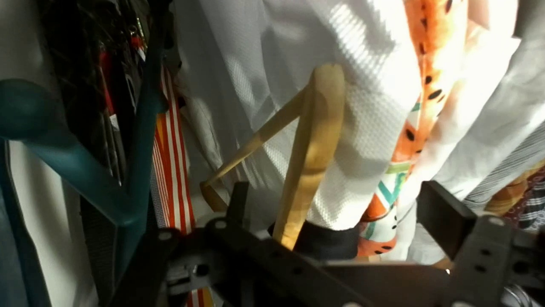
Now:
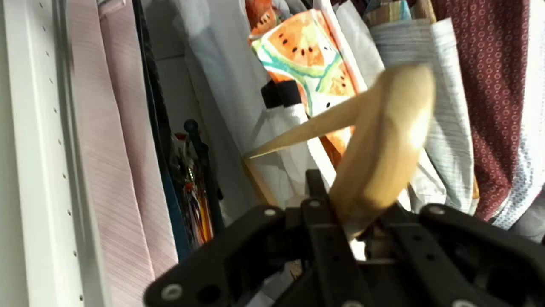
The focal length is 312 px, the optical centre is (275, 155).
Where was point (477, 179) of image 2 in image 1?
out of view
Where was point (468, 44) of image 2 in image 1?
out of view
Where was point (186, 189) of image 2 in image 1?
[133, 44]
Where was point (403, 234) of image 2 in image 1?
on the gripper
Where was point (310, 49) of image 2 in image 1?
out of view
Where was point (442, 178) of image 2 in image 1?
out of view
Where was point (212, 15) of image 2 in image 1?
out of view
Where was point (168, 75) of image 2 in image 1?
out of view
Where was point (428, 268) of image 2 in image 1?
on the gripper
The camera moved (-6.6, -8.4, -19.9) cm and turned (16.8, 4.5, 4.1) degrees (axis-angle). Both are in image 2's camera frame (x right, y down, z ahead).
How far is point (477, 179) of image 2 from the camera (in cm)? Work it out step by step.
In image 1: out of view, so can't triangulate
Depth by eye ≈ 35.1 cm
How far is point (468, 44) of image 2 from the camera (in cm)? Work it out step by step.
In image 1: out of view, so can't triangulate
Depth by eye ≈ 34.1 cm
